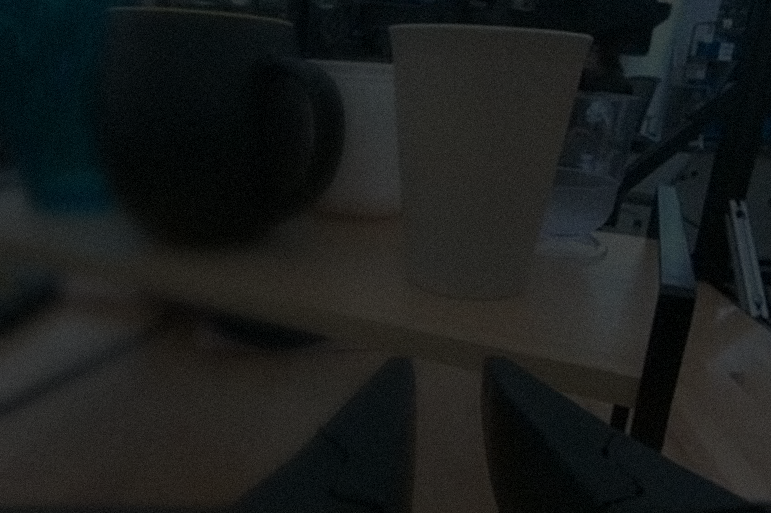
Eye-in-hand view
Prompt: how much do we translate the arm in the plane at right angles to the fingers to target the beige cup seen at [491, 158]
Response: 26 mm to the right, 23 mm up

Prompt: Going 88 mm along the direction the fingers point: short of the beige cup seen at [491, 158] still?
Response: yes

